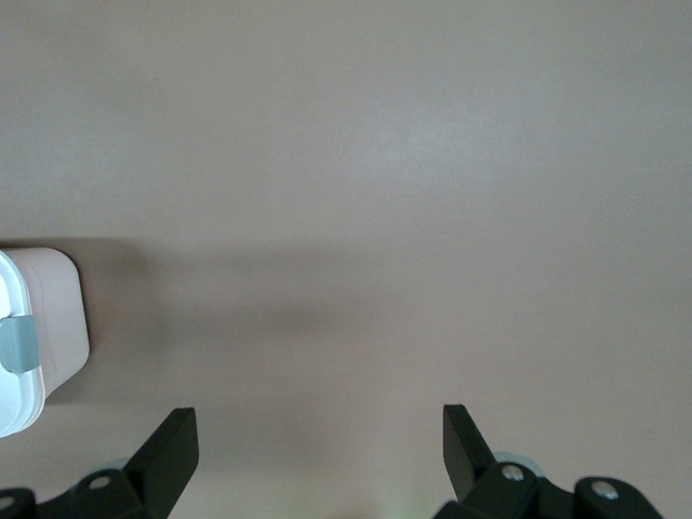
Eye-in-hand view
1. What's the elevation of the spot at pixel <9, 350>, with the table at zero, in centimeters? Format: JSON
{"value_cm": 16.2}
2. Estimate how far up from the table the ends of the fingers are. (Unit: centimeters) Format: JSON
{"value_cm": 44.7}
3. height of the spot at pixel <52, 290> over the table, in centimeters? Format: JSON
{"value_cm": 8.1}
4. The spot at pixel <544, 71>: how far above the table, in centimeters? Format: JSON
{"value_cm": 0.0}
